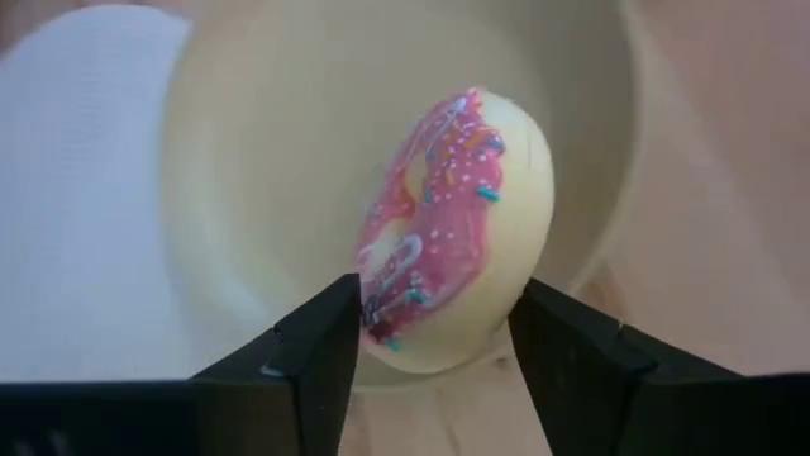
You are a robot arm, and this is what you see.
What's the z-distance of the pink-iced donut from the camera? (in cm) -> 8.5 cm
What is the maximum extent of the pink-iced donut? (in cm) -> 6.8 cm
